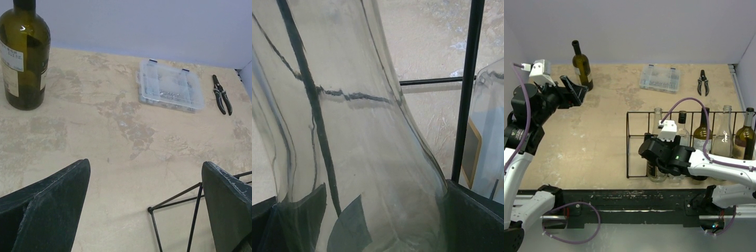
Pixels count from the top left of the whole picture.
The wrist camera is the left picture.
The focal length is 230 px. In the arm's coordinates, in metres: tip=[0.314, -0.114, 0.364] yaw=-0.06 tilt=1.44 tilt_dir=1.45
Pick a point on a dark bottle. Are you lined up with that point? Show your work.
Dark bottle: at (23, 57)
Spot straight below the gripper: (69, 237)
Offset right in the image ≈ -0.142 m
Offset up in the image ≈ 0.230 m
Image right, in the arm's axes = (cos(yaw), sin(yaw)) = (cos(-0.06), sin(-0.06)) = (0.998, -0.060)
Image up, in the arm's axes = (-sin(yaw), cos(yaw)) = (0.060, 0.998)
Move = offset right * image right + offset up * image up = -0.142 * (0.998, -0.060) + 0.230 * (0.060, 0.998) = (-0.128, 0.238) m
Target = tip + move = (0.314, -0.114) + (-0.128, 0.238) = (0.186, 0.124) m
Length of the move = sqrt((-0.128)^2 + 0.238^2) = 0.270 m
Lined up (within 0.02 m)? 0.270 >= 0.02, so no
